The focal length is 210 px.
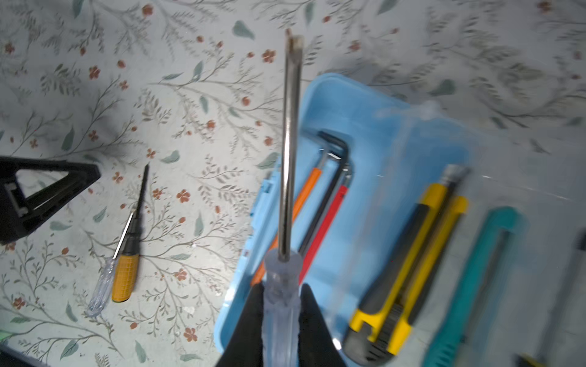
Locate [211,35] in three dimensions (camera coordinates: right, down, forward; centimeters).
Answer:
(-9.2, -17.3, 26.7)

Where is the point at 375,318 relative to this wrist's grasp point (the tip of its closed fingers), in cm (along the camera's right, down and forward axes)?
(7.1, 4.7, 5.9)

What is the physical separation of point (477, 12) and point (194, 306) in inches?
19.30

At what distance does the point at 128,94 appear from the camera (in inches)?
10.76

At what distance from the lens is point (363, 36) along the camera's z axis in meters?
0.255

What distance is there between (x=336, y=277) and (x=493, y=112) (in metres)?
0.266

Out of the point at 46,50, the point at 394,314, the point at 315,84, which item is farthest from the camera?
the point at 46,50

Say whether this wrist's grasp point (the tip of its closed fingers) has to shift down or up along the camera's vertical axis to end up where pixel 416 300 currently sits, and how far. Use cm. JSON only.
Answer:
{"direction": "down", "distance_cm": 3.4}

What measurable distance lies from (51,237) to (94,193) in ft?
0.281

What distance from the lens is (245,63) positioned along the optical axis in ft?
0.867

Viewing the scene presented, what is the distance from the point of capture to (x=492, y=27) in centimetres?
24.6

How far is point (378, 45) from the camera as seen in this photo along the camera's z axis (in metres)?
0.254

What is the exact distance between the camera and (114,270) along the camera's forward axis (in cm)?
26.5

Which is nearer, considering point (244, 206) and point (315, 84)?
point (315, 84)

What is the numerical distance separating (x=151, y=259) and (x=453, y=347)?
0.324 metres

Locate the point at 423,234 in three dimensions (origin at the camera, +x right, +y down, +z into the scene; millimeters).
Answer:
(106, 39, 154)

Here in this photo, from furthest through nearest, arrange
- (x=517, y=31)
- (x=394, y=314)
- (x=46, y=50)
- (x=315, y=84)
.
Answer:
1. (x=46, y=50)
2. (x=517, y=31)
3. (x=315, y=84)
4. (x=394, y=314)

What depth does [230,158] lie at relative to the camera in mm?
266

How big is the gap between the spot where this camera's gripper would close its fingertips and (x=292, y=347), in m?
0.035

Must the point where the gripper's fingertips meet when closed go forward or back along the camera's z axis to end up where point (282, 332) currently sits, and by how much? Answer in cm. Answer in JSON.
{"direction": "back", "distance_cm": 2.0}

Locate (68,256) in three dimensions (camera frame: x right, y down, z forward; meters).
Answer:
(-0.291, 0.099, 0.279)

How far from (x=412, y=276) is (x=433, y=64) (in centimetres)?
23.8

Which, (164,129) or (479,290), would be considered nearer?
(479,290)

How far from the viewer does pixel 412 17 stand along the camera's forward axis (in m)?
0.251

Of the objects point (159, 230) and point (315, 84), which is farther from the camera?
point (159, 230)

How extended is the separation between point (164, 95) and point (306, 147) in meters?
0.196

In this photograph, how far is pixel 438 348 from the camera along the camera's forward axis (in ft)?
0.516
